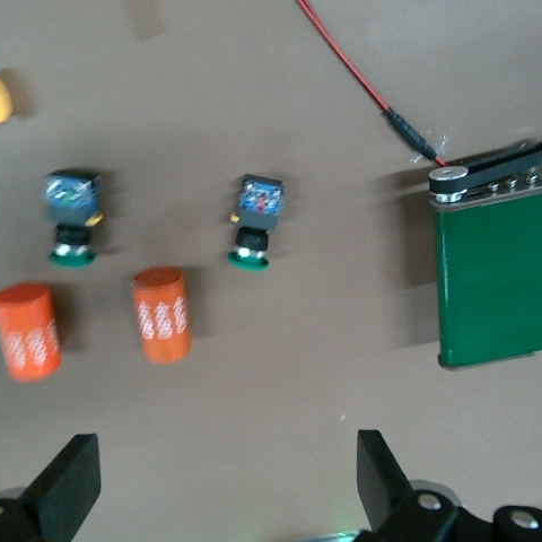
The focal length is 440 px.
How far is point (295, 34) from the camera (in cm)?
33.2
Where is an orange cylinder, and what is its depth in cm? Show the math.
Position in the image: (23, 309)
Edge pixels: (18, 285), (34, 379)
Apparent size = sqrt((34 - 18)^2 + (379 - 285)^2) = 95 px
Real size: about 9.0 cm
Depth = focal length * real size / apparent size = 440 * 9.0 / 95 = 41.7 cm
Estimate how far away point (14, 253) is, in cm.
40.1
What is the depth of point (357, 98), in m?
0.35
